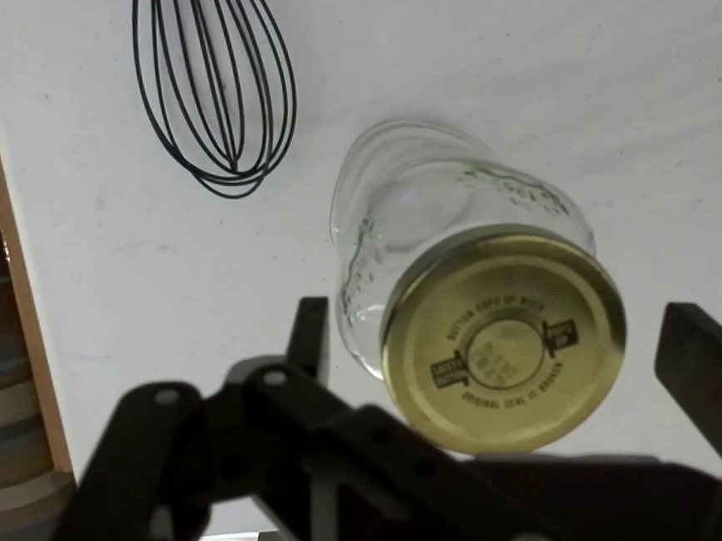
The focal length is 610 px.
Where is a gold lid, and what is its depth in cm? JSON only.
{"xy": [505, 317], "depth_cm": 16.2}
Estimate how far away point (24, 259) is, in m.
0.327
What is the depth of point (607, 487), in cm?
9.0
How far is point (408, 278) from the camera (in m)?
0.163
